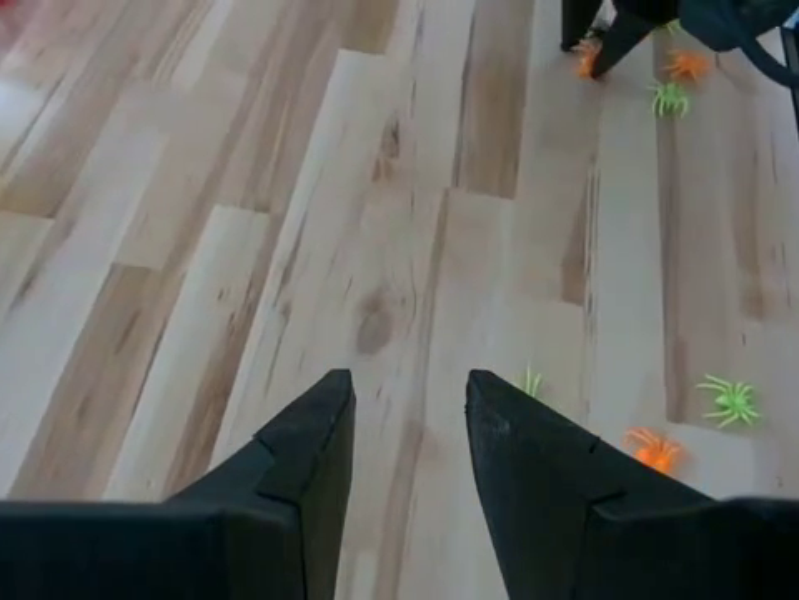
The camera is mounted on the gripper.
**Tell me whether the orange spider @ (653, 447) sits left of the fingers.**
No

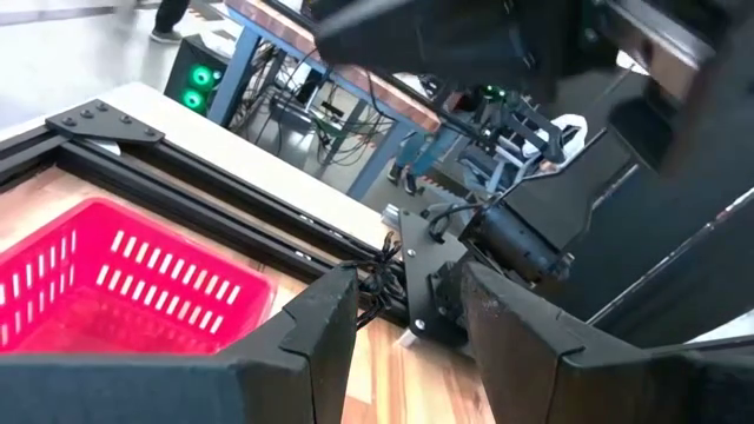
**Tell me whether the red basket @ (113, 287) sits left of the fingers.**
Yes

